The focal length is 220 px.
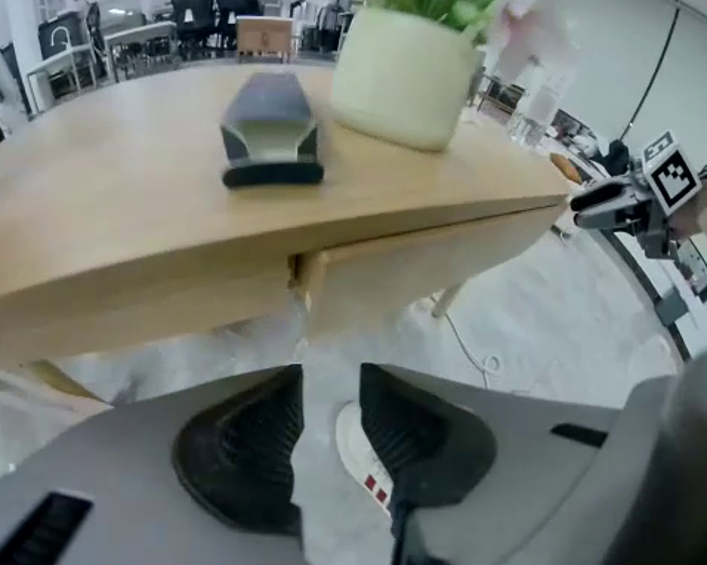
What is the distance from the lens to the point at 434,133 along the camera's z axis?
0.420ft

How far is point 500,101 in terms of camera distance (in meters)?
2.033

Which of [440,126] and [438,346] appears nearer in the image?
[440,126]

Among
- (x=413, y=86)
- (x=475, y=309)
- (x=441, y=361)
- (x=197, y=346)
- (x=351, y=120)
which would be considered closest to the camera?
(x=413, y=86)

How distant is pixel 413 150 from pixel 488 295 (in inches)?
29.48

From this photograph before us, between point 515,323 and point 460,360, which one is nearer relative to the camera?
point 460,360

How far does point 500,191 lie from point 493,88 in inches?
140.77

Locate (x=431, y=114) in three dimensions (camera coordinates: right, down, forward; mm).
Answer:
(53, -106, 118)

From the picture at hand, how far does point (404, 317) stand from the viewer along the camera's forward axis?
606 mm

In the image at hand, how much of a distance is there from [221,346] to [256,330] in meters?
0.090

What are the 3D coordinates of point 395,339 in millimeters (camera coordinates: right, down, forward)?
(108, 146, 566)

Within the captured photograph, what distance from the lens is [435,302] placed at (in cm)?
65.5

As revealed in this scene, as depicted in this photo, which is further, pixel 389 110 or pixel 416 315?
pixel 416 315

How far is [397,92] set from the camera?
10.7cm

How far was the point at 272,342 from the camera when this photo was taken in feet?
1.613

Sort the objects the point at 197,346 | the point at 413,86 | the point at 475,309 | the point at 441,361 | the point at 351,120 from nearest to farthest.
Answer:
the point at 413,86 → the point at 351,120 → the point at 197,346 → the point at 441,361 → the point at 475,309

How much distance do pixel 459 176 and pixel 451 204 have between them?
1.53 inches

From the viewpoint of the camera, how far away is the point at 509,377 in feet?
1.868

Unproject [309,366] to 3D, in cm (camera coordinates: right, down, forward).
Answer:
(-9.5, 18.9, 48.3)

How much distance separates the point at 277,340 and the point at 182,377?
0.229m

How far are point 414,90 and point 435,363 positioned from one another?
0.577 metres

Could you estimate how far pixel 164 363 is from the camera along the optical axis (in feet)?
1.282

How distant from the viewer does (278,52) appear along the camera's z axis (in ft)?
5.350
